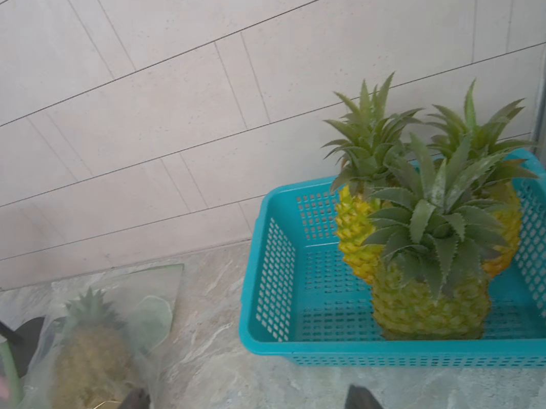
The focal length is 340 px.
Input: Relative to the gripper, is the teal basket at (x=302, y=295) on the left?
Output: No.
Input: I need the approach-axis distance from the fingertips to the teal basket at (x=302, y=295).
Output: Around 13.9 inches forward.
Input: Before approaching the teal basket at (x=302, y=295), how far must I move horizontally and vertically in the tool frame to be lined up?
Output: Shift 3.2 inches right and 10.3 inches down.
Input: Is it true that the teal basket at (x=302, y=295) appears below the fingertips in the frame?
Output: No.
